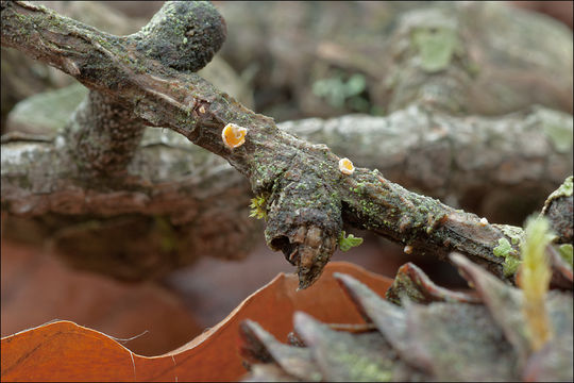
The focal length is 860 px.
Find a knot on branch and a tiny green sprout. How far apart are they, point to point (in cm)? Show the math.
Knot on branch: at (305, 218), depth: about 7.7 cm
Tiny green sprout: at (536, 280), depth: about 6.1 cm
Difference across the image: about 1.6 cm
Depth difference = 7.7 - 6.1 = 1.6 cm
Straight-line distance = sqrt(difference across the image^2 + depth difference^2) = sqrt(1.6^2 + 1.6^2) = 2.3 cm
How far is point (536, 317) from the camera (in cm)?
6.1
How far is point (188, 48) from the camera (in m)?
0.087
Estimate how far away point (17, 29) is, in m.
0.086
